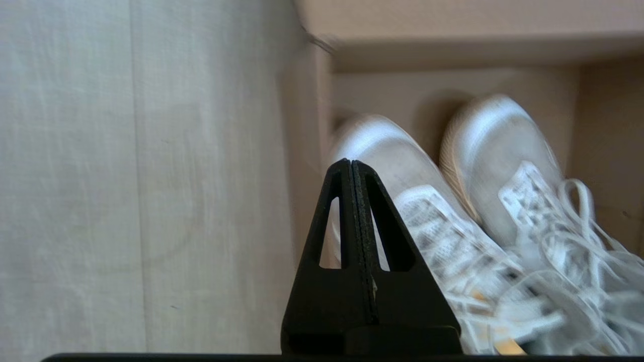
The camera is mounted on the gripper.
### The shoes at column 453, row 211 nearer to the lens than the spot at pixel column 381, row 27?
Nope

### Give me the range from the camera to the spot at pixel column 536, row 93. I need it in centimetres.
33.1

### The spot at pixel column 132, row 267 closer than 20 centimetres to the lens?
Nope

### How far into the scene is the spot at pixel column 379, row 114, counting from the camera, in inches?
11.6

